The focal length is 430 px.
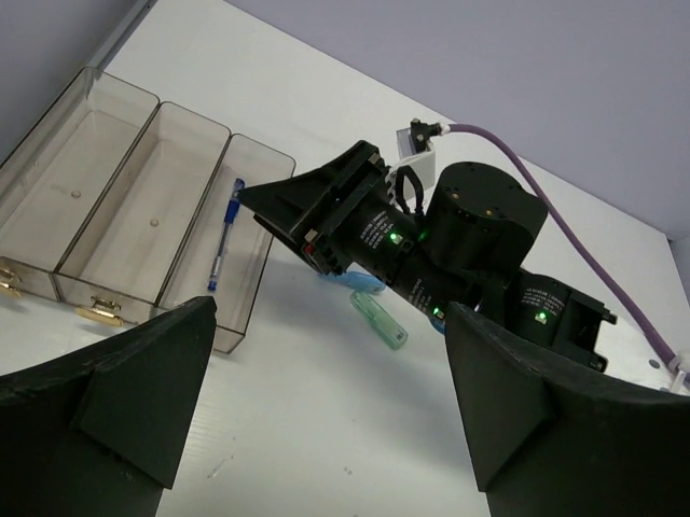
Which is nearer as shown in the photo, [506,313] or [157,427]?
[157,427]

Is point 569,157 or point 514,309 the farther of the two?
point 569,157

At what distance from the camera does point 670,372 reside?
268 millimetres

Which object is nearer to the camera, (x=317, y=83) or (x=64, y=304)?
(x=64, y=304)

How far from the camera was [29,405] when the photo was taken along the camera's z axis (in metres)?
0.063

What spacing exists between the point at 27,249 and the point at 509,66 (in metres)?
0.703

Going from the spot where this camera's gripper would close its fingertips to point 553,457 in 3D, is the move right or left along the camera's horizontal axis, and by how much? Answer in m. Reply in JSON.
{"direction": "right", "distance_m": 0.042}

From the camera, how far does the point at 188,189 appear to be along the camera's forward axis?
480mm

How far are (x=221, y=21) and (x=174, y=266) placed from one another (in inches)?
16.67

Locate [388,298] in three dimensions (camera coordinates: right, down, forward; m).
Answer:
(0.055, 0.046, 0.533)

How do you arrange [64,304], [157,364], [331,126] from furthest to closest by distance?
[331,126], [64,304], [157,364]

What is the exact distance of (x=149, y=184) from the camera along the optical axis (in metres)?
0.461

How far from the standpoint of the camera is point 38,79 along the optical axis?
0.459 metres

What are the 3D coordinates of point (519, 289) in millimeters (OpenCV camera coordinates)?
(124, 19, 301)

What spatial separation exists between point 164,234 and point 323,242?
20.7 cm

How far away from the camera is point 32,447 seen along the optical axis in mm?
64

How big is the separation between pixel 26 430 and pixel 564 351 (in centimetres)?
28.5

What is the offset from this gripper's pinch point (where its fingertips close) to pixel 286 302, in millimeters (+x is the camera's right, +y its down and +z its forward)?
(-59, 27, 322)

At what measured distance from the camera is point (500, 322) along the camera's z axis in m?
0.280

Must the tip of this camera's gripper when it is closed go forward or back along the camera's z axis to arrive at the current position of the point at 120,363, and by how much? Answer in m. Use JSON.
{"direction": "back", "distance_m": 0.061}

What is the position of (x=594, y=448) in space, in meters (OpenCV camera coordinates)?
(0.036, 0.027, 0.060)

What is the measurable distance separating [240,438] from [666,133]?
84.7 centimetres

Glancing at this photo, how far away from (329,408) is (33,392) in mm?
395

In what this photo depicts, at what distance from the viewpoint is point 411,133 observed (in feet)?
1.217

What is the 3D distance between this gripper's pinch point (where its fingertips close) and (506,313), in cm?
18.9

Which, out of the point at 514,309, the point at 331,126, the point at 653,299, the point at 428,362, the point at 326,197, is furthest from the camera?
the point at 653,299

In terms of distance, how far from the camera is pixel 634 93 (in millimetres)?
687
